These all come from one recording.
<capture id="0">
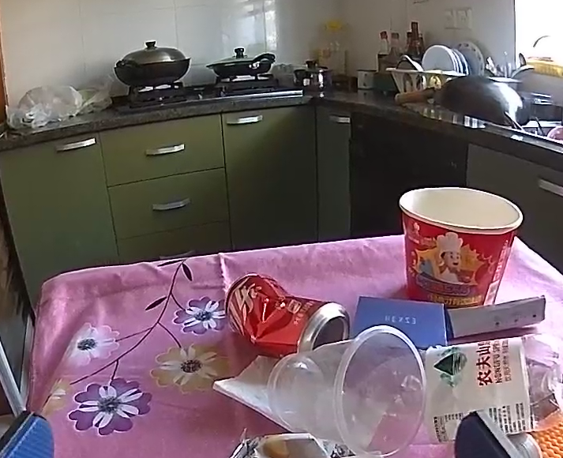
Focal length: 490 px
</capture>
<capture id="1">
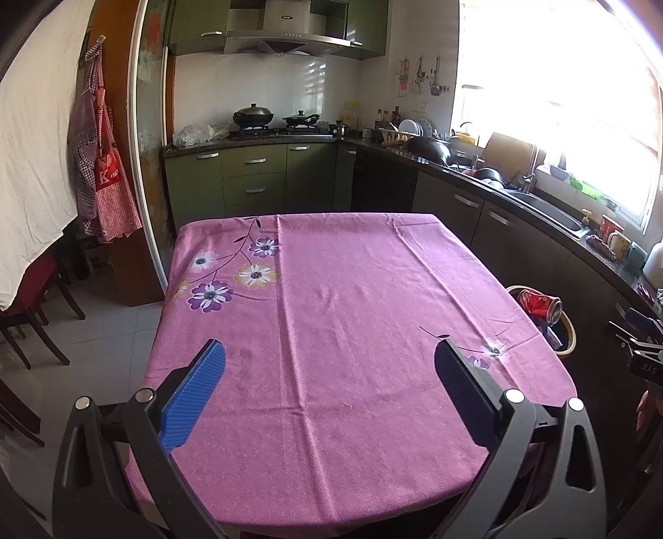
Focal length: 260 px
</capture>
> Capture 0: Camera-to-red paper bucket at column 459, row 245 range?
The red paper bucket at column 459, row 245 sits about 0.444 m away.
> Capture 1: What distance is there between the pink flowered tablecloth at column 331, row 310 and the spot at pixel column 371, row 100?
roughly 2.274 m
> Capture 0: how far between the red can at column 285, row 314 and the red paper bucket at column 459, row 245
Best guess: 0.181 m.
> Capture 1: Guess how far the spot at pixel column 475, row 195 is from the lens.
It's roughly 0.856 m from the lens.
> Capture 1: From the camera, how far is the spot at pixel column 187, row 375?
About 0.080 m from the camera.
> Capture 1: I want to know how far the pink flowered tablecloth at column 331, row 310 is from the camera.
Somewhere near 0.353 m.
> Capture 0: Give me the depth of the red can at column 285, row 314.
0.401 m.
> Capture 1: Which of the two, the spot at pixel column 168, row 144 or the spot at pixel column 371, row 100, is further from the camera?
It's the spot at pixel column 371, row 100.
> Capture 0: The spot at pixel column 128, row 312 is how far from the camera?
The spot at pixel column 128, row 312 sits about 0.512 m away.
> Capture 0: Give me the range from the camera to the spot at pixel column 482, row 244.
0.440 m, roughly.
